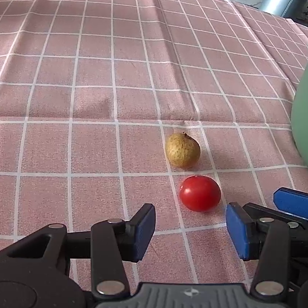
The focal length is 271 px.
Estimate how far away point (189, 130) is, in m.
0.241
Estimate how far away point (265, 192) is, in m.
0.227
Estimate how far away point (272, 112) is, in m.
0.295
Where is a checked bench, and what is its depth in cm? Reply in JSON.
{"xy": [44, 83], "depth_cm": 21.5}
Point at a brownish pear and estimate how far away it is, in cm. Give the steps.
Location: (182, 150)
Edge pixels: (183, 132), (183, 169)
Apparent size = 169 − 132 = 37 px
Real size ≈ 2.8 cm
Depth = focal length × real size / apparent size = 271 × 2.8 / 37 = 20.5 cm
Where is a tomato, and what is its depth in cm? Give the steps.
Location: (200, 192)
Edge pixels: (178, 193), (221, 193)
Apparent size = 221 − 178 = 43 px
Real size ≈ 3.1 cm
Depth = focal length × real size / apparent size = 271 × 3.1 / 43 = 19.5 cm
